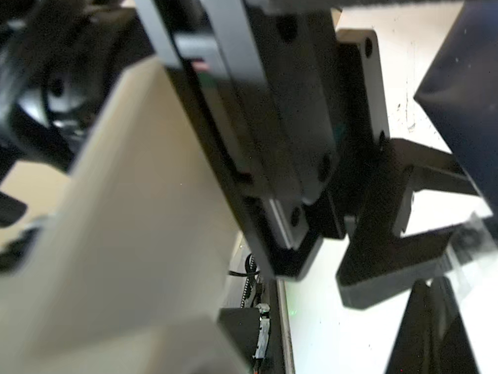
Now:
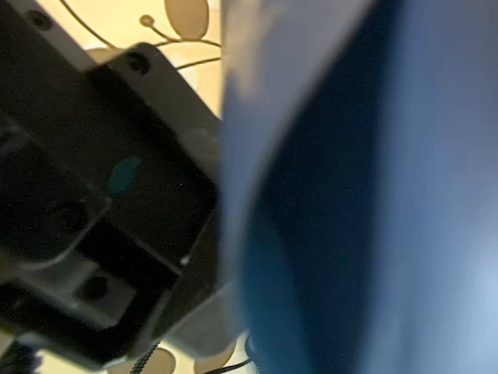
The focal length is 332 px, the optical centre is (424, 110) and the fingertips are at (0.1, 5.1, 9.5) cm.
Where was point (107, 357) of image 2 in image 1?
[281, 271]
